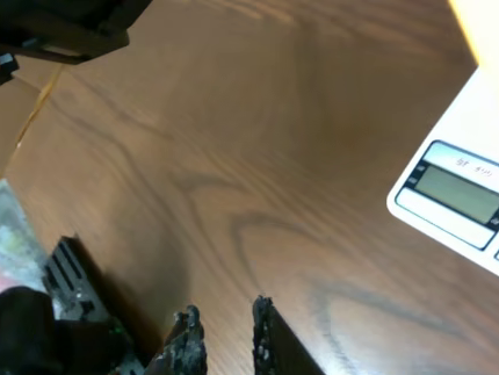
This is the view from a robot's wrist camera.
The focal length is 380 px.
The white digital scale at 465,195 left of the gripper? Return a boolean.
false
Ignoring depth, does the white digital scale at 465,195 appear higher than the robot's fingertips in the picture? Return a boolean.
true
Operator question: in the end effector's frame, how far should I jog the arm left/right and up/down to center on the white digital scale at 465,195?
right 6.6in, down 1.1in
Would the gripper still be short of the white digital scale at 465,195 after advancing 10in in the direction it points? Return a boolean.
false
